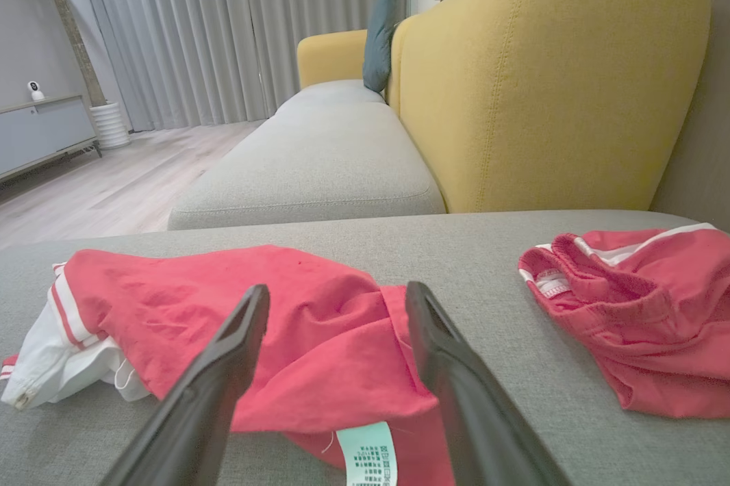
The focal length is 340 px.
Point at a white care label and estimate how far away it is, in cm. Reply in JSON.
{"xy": [367, 440], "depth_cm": 15.6}
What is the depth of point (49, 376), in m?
0.212
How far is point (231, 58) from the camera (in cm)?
333.7
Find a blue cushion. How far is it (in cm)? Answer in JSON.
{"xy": [382, 22], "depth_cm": 155.9}
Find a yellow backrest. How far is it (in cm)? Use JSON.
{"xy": [543, 81], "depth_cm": 44.5}
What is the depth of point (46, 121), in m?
2.288
